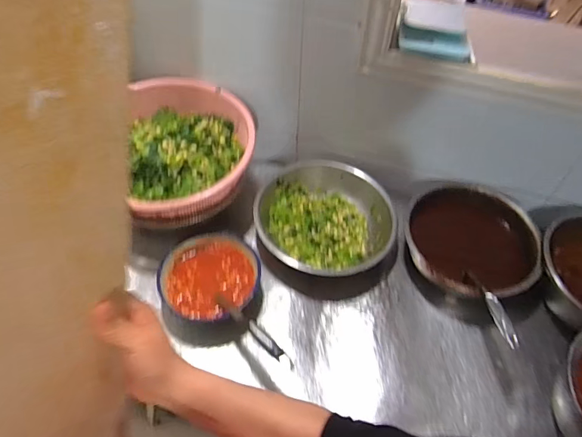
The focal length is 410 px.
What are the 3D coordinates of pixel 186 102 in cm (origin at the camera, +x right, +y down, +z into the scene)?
(-23.7, -26.4, 96.3)

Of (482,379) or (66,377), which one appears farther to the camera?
(482,379)

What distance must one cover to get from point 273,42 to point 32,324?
684 mm

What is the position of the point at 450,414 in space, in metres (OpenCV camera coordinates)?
(0.273, 0.336, 0.682)

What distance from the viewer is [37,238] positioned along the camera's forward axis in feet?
1.001

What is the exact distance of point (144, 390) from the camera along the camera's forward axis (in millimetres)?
399

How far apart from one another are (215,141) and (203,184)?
0.106 m

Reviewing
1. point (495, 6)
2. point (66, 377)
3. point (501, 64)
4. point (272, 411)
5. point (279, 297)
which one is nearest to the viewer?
point (66, 377)

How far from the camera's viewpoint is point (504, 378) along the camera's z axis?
2.325 ft

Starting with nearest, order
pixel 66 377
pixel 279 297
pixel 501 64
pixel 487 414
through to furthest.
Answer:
pixel 66 377, pixel 487 414, pixel 279 297, pixel 501 64

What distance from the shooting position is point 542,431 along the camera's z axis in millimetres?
656

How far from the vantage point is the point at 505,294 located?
0.750 metres

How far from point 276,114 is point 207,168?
207mm

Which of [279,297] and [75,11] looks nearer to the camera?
[75,11]

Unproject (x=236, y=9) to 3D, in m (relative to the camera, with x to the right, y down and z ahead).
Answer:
(-0.103, -0.401, 0.802)

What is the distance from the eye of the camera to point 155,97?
0.985m

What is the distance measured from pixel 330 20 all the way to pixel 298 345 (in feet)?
1.979

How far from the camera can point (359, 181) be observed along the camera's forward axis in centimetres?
93.7

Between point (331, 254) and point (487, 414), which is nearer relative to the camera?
point (487, 414)

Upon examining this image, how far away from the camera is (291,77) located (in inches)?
34.47

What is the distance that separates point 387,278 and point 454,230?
20.1 centimetres

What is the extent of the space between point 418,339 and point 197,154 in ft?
1.871

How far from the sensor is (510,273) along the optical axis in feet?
2.599
